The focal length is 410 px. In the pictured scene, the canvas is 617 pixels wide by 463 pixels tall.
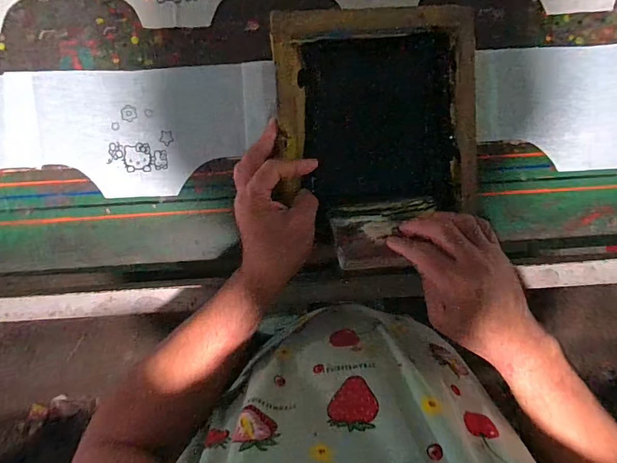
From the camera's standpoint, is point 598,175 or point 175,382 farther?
point 598,175

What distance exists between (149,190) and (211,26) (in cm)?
21.4

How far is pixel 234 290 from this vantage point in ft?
1.367

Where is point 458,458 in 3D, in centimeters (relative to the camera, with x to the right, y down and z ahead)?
(11.5, 17.3, 31.0)

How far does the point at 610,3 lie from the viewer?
50.0 cm

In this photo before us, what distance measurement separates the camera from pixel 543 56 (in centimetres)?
49.1

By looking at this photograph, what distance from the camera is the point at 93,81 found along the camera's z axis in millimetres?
487

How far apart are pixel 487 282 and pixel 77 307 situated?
48.1 centimetres

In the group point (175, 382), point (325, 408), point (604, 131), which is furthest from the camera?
point (604, 131)

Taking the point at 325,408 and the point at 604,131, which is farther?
the point at 604,131

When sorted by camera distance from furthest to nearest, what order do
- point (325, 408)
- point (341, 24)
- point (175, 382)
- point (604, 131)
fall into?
point (604, 131)
point (341, 24)
point (175, 382)
point (325, 408)

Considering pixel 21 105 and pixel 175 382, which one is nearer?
pixel 175 382

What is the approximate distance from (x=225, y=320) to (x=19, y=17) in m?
0.440

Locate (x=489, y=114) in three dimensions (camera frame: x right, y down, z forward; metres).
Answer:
(0.224, -0.145, 0.502)

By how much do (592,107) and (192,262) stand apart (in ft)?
1.765

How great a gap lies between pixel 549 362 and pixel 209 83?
0.469 meters

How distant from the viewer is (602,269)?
0.524 meters

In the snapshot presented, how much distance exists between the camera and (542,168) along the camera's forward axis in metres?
0.511

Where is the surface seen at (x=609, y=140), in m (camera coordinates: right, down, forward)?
(0.381, -0.115, 0.513)

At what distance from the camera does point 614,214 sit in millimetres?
520

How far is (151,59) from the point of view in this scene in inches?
19.35

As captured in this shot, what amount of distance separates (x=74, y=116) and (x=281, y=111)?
258 mm

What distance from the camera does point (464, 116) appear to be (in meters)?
0.466
